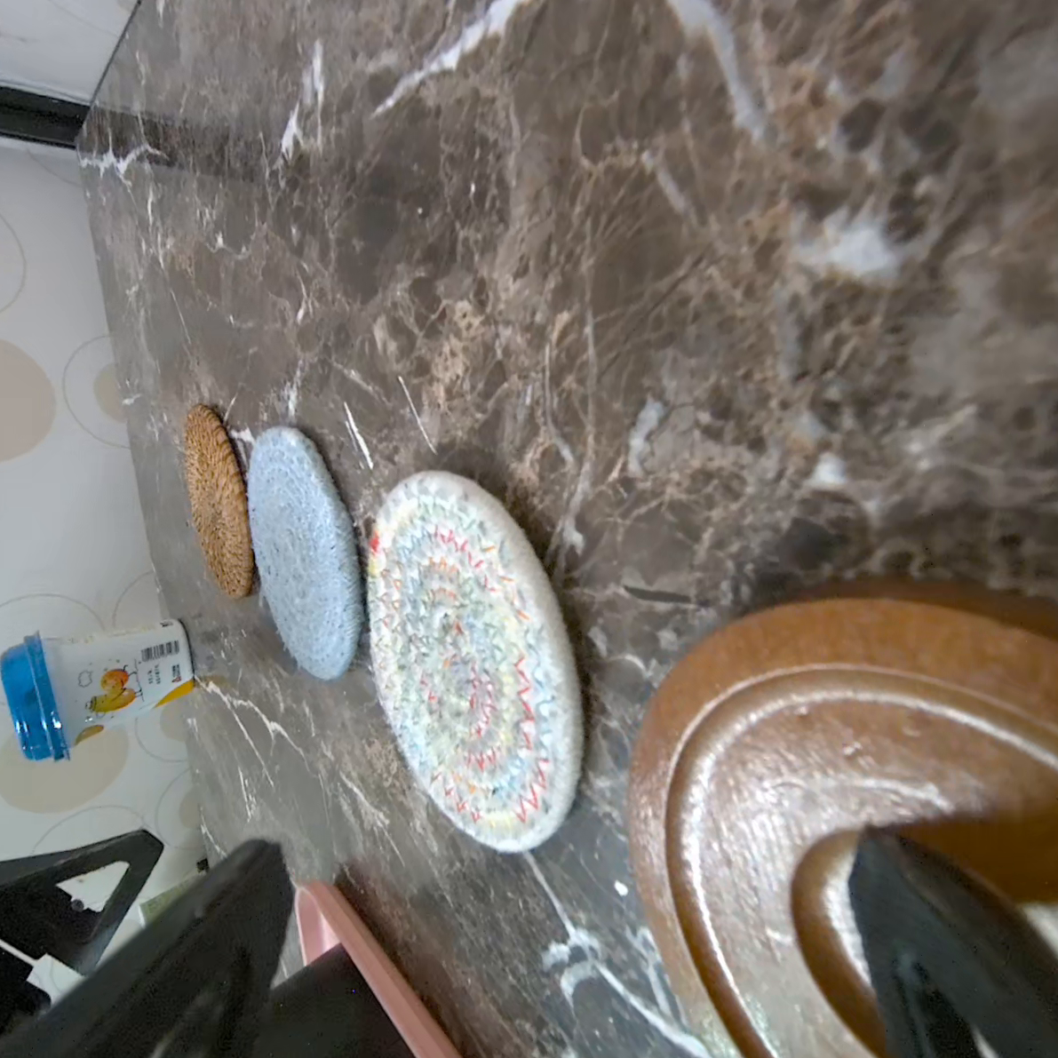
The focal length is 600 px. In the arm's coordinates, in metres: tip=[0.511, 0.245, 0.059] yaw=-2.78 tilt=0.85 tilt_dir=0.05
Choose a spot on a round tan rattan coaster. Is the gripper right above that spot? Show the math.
Round tan rattan coaster: pixel (213, 468)
Spot straight below the gripper: (685, 781)
Offset right in the image ≈ -0.320 m
Offset up in the image ≈ 0.026 m
Image right, in the arm's axes = (cos(yaw), sin(yaw)) = (cos(-2.78), sin(-2.78)) = (-0.935, -0.354)
Image up, in the arm's axes = (-sin(yaw), cos(yaw)) = (0.354, -0.935)
Move = offset right · image right + offset up · image up = -0.320 · (-0.935, -0.354) + 0.026 · (0.354, -0.935) = (0.308, 0.089) m
New position = tip + move = (0.511, 0.245) + (0.308, 0.089) = (0.819, 0.334) m
Length of the move = √(0.308² + 0.089²) = 0.321 m
Lined up (within 0.02 m)? 0.321 ≥ 0.02, so no
